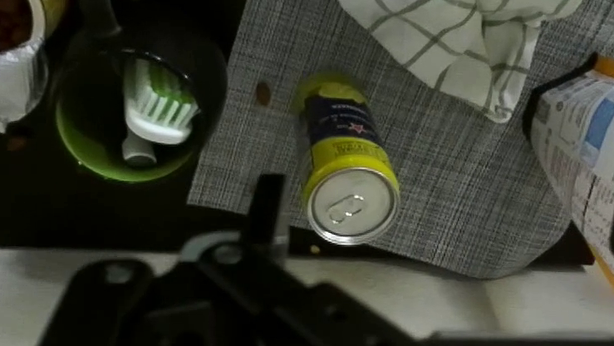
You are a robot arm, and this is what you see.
Prompt: Let me know the depth of the yellow can seen at (349, 155). In millimeters, please. Reply in plain English.
Response: It's roughly 345 millimetres from the lens.

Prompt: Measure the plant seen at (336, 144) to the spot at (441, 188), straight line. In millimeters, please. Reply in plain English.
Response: This photo doesn't show any plant.

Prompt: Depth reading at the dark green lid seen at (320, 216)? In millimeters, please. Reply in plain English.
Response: There isn't a dark green lid in this view.

